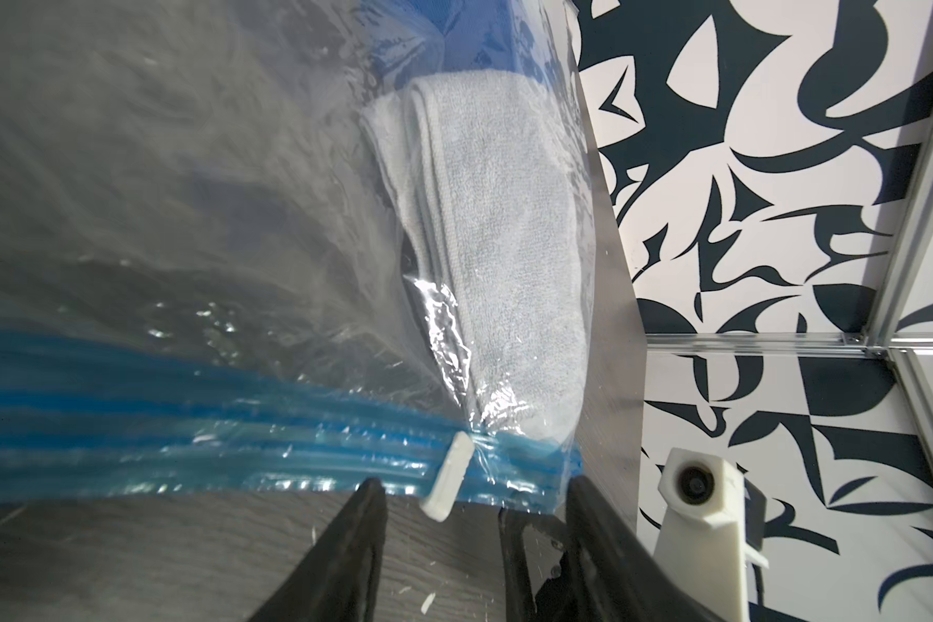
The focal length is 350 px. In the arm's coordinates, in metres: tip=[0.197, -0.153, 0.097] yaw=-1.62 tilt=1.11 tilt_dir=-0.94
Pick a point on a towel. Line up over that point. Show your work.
Towel: at (476, 148)
Where the gripper would land: (292, 450)
Error right in the image: about 0.051 m
Error up in the image: about 0.128 m
Image right, in the arm's axes = (cos(yaw), sin(yaw)) = (cos(-1.62), sin(-1.62)) = (-0.049, -0.999)
Image up, in the arm's axes = (-sin(yaw), cos(yaw)) = (0.999, -0.049)
Move = error right * image right + error up * image up = 0.051 * (-0.049, -0.999) + 0.128 * (0.999, -0.049) = (0.125, -0.057) m
Target = tip + move = (0.197, -0.153) + (0.125, -0.057) = (0.322, -0.210) m
Distance to move = sqrt(0.125^2 + (-0.057)^2) = 0.137 m
Lined up already (within 0.02 m)? 0.137 >= 0.02, so no
